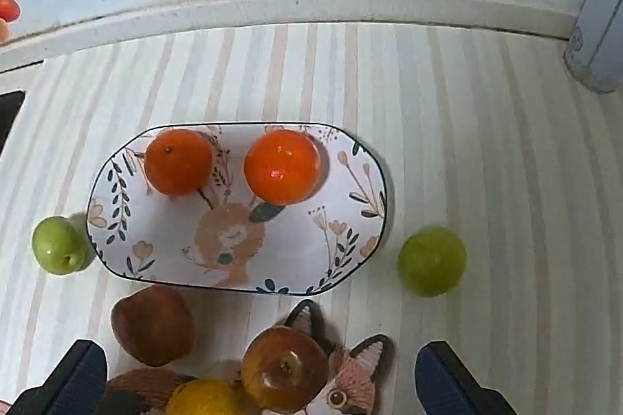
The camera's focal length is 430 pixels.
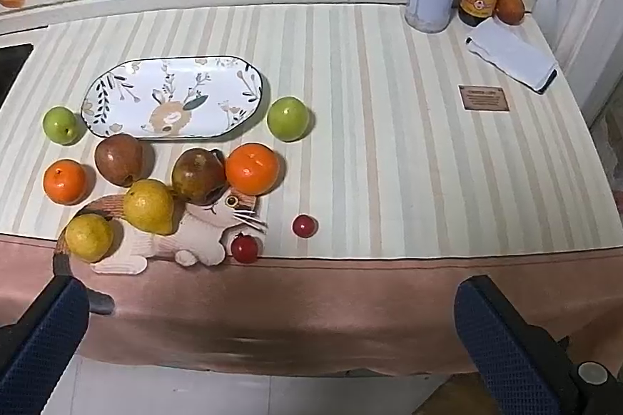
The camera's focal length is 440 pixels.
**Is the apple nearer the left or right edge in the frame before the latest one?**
left

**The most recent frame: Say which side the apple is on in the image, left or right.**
left

